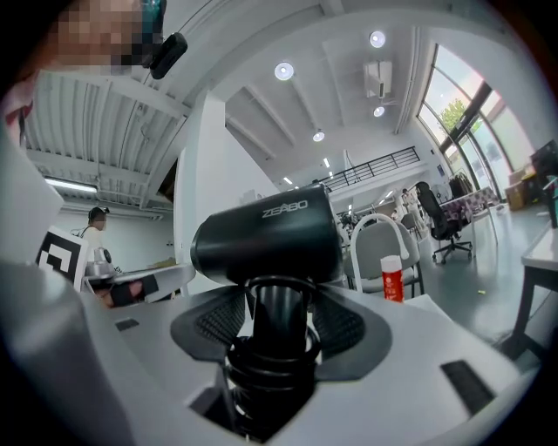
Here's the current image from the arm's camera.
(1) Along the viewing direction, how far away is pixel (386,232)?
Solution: 500 mm
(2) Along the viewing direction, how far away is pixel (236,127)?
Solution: 4198 mm
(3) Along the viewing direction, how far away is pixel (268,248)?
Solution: 85 mm
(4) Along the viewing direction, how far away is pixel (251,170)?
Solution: 2796 mm
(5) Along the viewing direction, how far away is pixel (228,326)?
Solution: 78 mm
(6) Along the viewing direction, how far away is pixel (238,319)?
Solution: 91 mm
